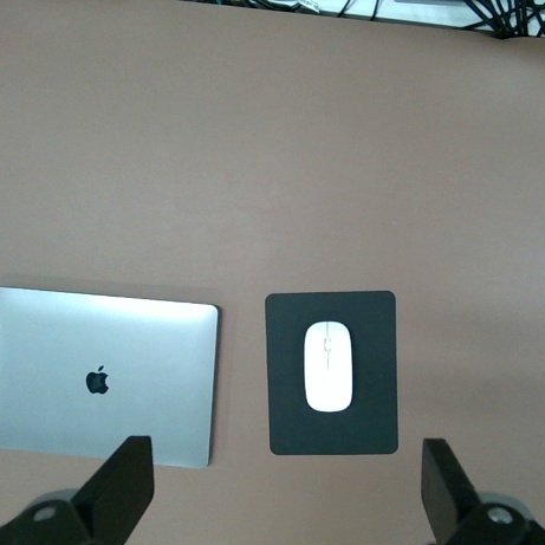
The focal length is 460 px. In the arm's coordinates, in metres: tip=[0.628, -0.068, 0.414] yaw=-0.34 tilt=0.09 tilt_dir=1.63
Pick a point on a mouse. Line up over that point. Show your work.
Mouse: at (326, 339)
Where the gripper would land: (320, 337)
Offset right in the picture ≈ 0.008 m
Offset up in the picture ≈ -0.002 m
Picture right, in the arm's axes = (cos(yaw), sin(yaw)) = (cos(-0.34), sin(-0.34)) = (0.943, -0.333)
Picture up, in the arm's axes = (-sin(yaw), cos(yaw)) = (0.333, 0.943)
Move = offset right · picture right + offset up · picture up = 0.008 · (0.943, -0.333) + (-0.002) · (0.333, 0.943) = (0.007, -0.005) m
Goal = tip + move = (0.628, -0.068) + (0.007, -0.005) = (0.635, -0.073) m
Distance to move = √(0.007² + (-0.005)²) = 0.009 m
Lined up before moving (within 0.02 m)? 0.009 < 0.02, so yes
